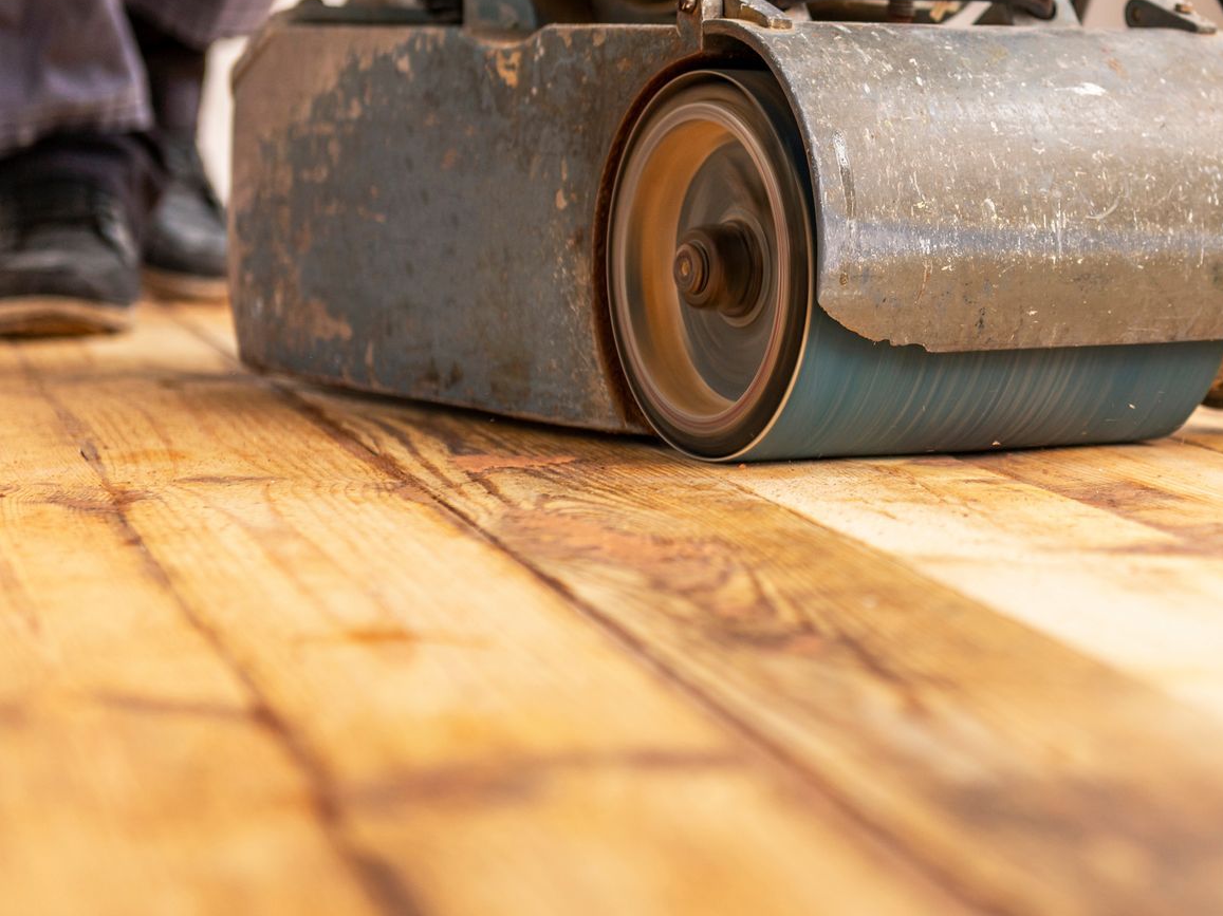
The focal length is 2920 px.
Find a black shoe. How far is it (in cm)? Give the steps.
Location: (186, 229)
Opposite edges: (182, 134), (188, 300)
Apparent span = sqrt((188 - 182)^2 + (300 - 134)^2) = 166 px
True span: about 10.6 cm
Depth = focal length * true span / apparent span = 2920 * 10.6 / 166 = 186.5 cm
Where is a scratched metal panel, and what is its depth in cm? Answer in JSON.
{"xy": [1058, 186], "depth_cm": 112.3}
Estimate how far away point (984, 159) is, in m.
1.115
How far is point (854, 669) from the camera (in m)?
0.895
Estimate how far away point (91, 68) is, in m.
1.684
